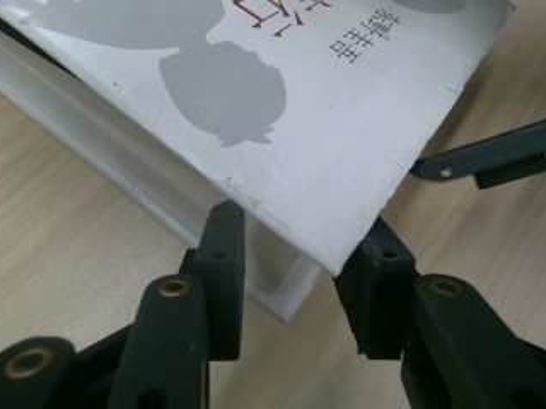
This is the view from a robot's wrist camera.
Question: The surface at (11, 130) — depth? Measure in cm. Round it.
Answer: 15 centimeters

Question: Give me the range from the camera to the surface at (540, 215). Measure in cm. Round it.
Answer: 16 centimeters

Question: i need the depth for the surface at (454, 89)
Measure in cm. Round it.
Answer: 10 centimeters

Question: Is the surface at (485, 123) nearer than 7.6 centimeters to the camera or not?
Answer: no

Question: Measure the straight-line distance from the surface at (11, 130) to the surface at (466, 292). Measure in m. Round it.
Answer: 0.18 meters

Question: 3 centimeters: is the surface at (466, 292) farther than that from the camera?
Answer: yes

